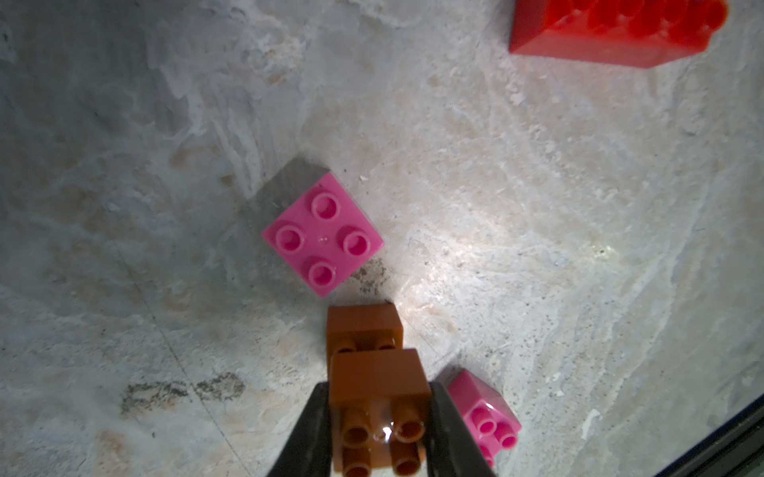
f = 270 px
So in this frame, is the gripper off to the right or the left of the pink square brick at (x=322, y=235)?
right

In the image, going from the orange lego brick at (x=380, y=393) to the pink square brick at (x=322, y=235), is the direction up or down?
up

